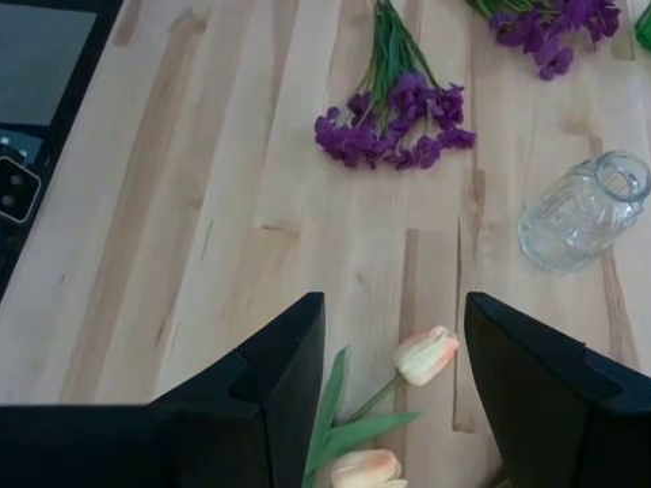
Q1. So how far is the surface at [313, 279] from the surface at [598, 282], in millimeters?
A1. 232

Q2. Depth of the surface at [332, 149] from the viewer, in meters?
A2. 0.395

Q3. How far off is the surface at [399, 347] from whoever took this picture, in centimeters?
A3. 31.9

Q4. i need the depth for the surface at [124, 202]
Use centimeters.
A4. 39.7

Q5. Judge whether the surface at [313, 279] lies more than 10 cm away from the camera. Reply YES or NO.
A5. YES

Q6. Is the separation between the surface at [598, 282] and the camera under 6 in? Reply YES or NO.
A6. NO

